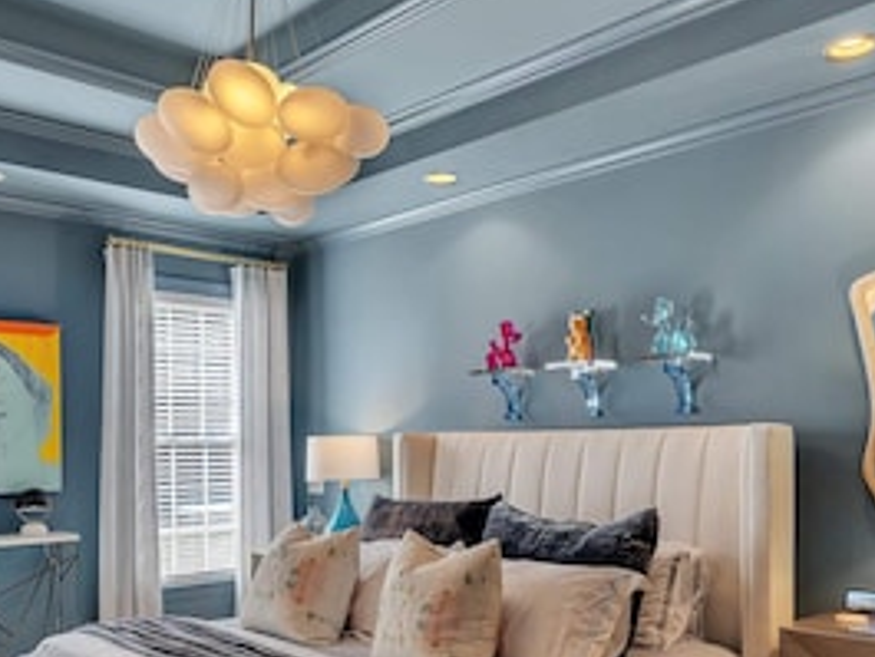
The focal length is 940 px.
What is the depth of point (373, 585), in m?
3.393
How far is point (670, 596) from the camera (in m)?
3.322
